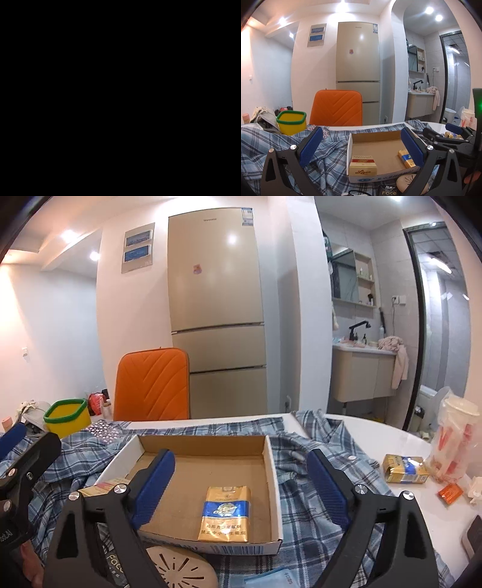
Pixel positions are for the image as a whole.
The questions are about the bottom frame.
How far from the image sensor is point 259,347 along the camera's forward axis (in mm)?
1003

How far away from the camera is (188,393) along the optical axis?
47.0 centimetres

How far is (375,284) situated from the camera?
49.81 inches

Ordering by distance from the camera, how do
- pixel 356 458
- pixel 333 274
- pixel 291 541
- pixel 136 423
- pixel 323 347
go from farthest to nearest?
pixel 333 274 > pixel 323 347 > pixel 136 423 > pixel 356 458 > pixel 291 541

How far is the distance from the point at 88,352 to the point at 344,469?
348.6 cm

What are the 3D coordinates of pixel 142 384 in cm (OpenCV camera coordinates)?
(-31.1, -4.8, 52.0)

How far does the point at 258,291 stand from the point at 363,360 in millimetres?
897

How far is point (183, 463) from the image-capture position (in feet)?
0.951

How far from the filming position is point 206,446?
0.987ft

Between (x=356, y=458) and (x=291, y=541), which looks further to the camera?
(x=356, y=458)

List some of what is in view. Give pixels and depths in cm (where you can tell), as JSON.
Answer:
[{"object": "white counter", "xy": [377, 434], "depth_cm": 32.2}, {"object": "blue plaid shirt", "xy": [316, 485]}, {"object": "bagged cup", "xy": [455, 437]}]

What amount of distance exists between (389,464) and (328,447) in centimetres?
11.4

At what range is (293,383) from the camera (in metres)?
1.292

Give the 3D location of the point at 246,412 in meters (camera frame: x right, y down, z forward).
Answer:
(0.032, 0.078, 1.135)

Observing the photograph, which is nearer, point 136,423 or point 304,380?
point 136,423

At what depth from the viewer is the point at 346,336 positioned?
4.863ft

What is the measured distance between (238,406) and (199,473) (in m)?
0.854

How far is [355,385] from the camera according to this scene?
3.992 feet
